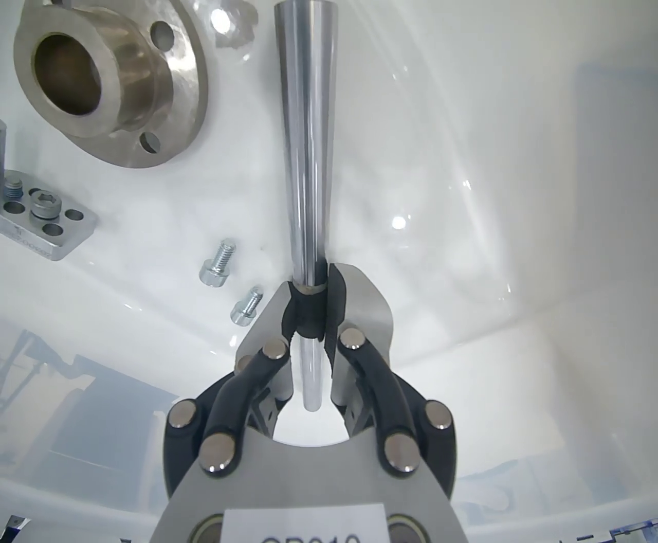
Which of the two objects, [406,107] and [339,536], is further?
[406,107]

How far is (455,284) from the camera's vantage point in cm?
12.9

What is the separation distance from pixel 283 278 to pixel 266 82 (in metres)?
0.08

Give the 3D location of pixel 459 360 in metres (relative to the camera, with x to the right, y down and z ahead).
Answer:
(0.102, 0.069, 0.176)

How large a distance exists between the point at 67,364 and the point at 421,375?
0.28 metres

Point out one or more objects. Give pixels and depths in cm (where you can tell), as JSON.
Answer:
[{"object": "drilled metal plate", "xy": [49, 221]}, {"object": "flanged metal bushing", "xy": [110, 77], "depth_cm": 6.1}, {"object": "clear tray", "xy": [540, 257]}, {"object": "polished steel rod", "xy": [303, 154], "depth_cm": 8.0}]

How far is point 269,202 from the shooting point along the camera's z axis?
0.10 m

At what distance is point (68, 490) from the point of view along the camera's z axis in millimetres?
208

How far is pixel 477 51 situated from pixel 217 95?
83mm

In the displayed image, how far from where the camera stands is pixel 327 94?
0.235ft

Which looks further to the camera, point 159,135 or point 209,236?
point 209,236

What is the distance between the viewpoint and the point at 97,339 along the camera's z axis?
16.6cm

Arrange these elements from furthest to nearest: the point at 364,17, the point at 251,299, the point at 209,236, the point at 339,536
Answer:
the point at 251,299
the point at 209,236
the point at 364,17
the point at 339,536

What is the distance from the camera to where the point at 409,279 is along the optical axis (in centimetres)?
12.7

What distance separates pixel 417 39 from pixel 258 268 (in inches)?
4.18

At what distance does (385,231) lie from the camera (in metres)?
0.11

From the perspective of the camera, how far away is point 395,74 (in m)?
0.07

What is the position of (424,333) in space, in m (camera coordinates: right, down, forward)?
(0.067, 0.044, 0.159)
